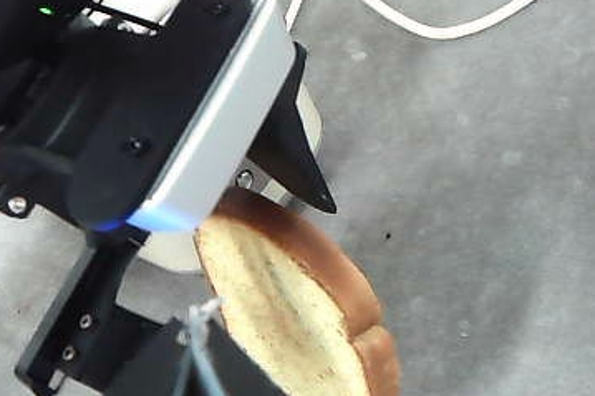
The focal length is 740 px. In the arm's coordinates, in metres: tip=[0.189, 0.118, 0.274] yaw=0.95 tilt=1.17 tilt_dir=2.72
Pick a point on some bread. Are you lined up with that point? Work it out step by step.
Bread: at (300, 309)
Going straight down, the gripper lands: below the image
Error right in the image ≈ -0.022 m
Error up in the image ≈ 0.102 m
Image right, in the arm's axes = (cos(yaw), sin(yaw)) = (cos(0.95), sin(0.95)) = (0.582, 0.813)
Image up, in the arm's axes = (-sin(yaw), cos(yaw)) = (-0.813, 0.582)
Move = error right × image right + error up × image up = -0.022 × (0.582, 0.813) + 0.102 × (-0.813, 0.582) = (-0.096, 0.041) m
Target = tip + move = (0.189, 0.118) + (-0.096, 0.041) = (0.093, 0.159) m
Length of the move = √((-0.096)² + 0.041²) = 0.104 m
Lined up (within 0.02 m)? 0.104 ≥ 0.02, so no
